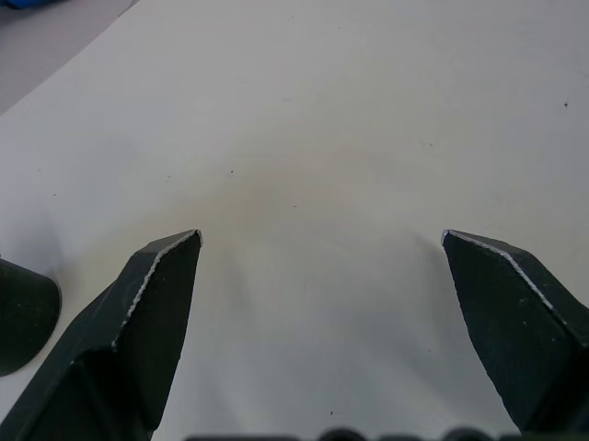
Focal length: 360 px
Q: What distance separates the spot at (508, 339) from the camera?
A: 72 mm.
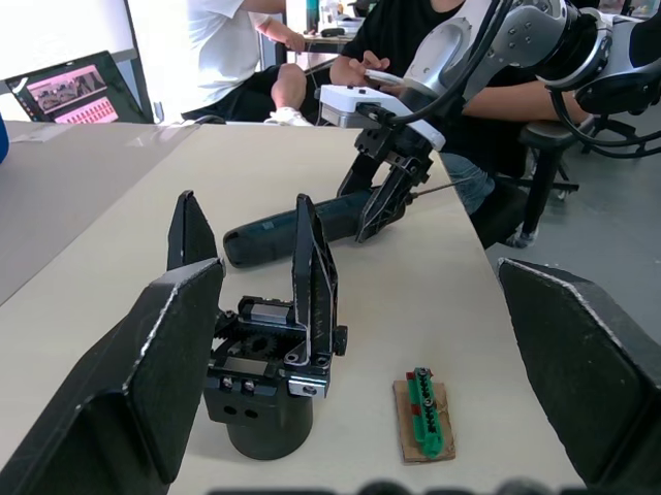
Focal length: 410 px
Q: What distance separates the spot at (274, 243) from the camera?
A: 348 mm.
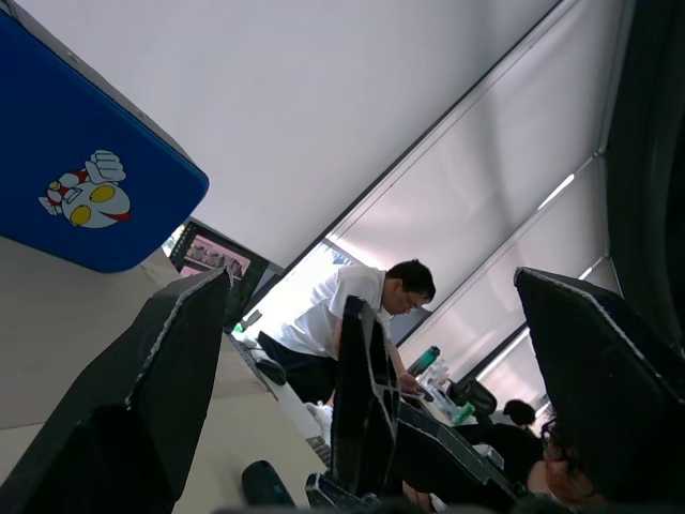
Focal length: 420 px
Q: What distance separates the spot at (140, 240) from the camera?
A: 551 mm.
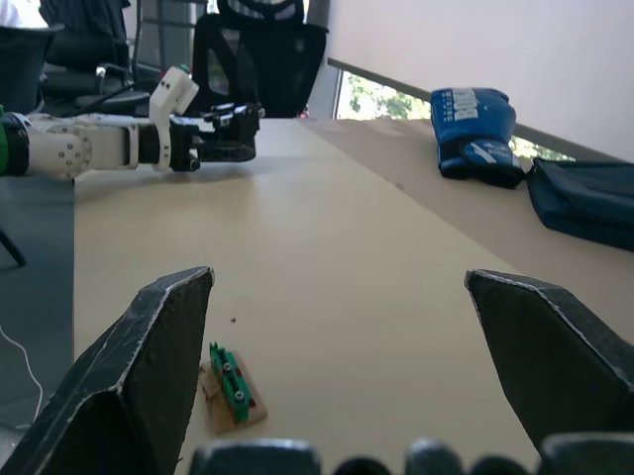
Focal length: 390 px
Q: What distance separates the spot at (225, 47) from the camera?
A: 1379 mm.
